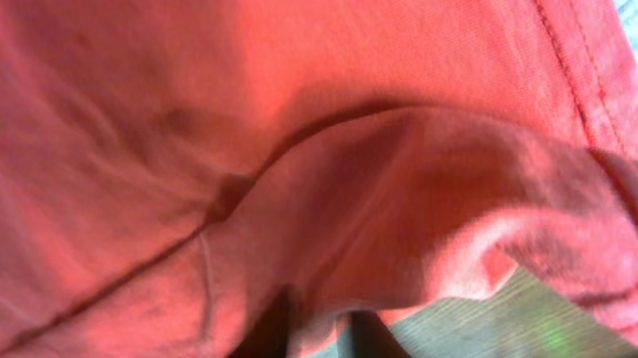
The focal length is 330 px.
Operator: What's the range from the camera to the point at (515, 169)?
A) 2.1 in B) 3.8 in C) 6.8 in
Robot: B
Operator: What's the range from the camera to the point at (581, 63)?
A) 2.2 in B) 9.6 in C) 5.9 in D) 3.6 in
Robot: D
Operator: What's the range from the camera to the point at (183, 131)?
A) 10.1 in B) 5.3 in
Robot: B
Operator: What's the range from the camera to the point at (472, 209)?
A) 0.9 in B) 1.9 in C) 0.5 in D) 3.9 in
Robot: D
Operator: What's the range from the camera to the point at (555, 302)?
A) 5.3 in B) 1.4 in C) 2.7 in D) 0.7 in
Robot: A
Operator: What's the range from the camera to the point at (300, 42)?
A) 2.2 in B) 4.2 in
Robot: B
